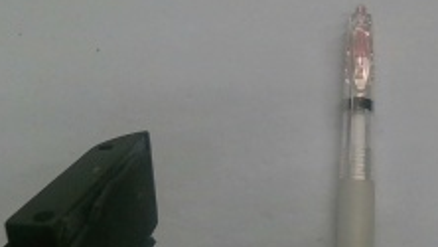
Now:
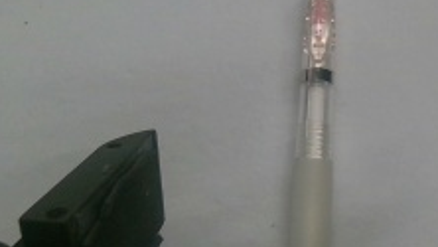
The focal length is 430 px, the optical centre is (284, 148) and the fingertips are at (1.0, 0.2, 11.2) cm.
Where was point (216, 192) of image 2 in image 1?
[267, 208]
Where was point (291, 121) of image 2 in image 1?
[334, 145]
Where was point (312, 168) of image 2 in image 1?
[356, 188]
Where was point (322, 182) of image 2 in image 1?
[366, 201]
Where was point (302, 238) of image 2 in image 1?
out of view
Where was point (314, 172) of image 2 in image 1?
[358, 192]
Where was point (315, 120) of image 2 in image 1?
[357, 145]
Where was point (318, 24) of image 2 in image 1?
[359, 58]
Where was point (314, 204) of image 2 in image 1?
[359, 220]
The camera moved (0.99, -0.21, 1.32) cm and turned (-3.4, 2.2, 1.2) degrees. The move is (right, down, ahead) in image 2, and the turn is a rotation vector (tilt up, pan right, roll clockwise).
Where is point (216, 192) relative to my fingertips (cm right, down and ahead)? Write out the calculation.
In image 1: (267, 208)
Lens distortion: small
With the camera's turn undone = (267, 208) rotated by (3.4, -2.2, -1.2) degrees = (252, 183)
Shift in x = 252 - 216 = 36 px
Pixels from centre = 252 - 284 = -32 px
Depth = (focal length * move right - pixels from centre * move ahead) / shift = (430 * 0.99 - (-32) * 1.32) / 36 = (425.7 - (-42.24)) / 36 = 467.94 / 36 = 13.0 cm
Right of the camera = (x - centre x) * depth / focal length = (216 - 284) * 13.0 / 430 = -2.1 cm
Down from the camera = (y - centre y) * depth / focal length = (192 - 148) * 13.0 / 430 = 1.3 cm
From the fingertips = (right, down, depth) - fingertips = (-2.1, 1.3, 13.0) - (1.0, 0.2, 11.2) = (-3.1, 1.1, 1.8) cm
Between the fingers? maybe
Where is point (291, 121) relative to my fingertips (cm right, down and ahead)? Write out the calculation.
In image 1: (334, 145)
Lens distortion: small
With the camera's turn undone = (334, 145) rotated by (3.4, -2.2, -1.2) degrees = (317, 119)
Shift in x = 317 - 291 = 26 px
Pixels from centre = 317 - 284 = 33 px
Depth = (focal length * move right - pixels from centre * move ahead) / shift = (430 * 0.99 - 33 * 1.32) / 26 = (425.7 - 43.56) / 26 = 382.14 / 26 = 14.7 cm
Right of the camera = (x - centre x) * depth / focal length = (291 - 284) * 14.7 / 430 = 0.2 cm
Down from the camera = (y - centre y) * depth / focal length = (121 - 148) * 14.7 / 430 = -0.9 cm
From the fingertips = (right, down, depth) - fingertips = (0.2, -0.9, 14.7) - (1.0, 0.2, 11.2) = (-0.8, -1.1, 3.5) cm
Between the fingers? no
